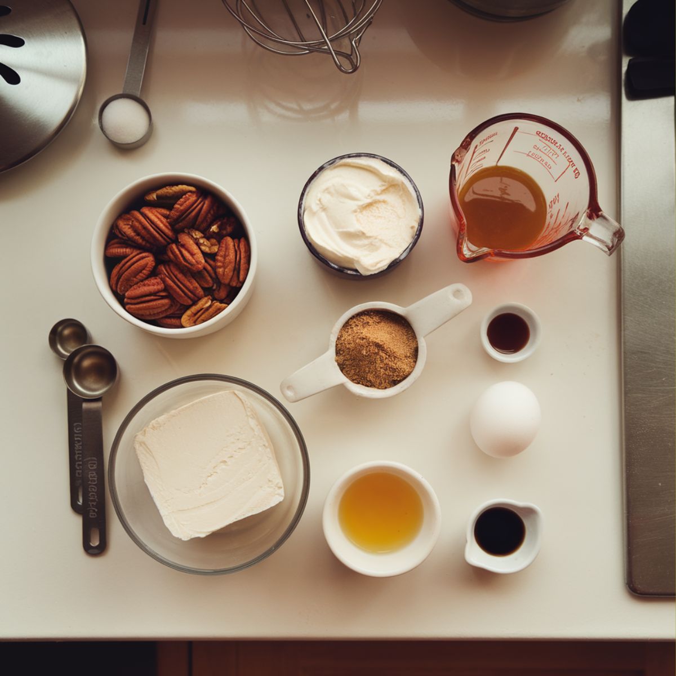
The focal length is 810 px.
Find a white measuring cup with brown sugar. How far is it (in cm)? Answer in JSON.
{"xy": [403, 316], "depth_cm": 52.1}
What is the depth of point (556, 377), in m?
0.547
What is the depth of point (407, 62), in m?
0.557
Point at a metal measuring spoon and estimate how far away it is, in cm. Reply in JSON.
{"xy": [92, 387], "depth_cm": 53.6}
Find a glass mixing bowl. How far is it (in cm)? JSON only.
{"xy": [235, 534], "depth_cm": 52.7}
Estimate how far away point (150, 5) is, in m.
0.548
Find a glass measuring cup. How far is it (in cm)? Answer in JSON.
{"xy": [547, 172], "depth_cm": 53.7}
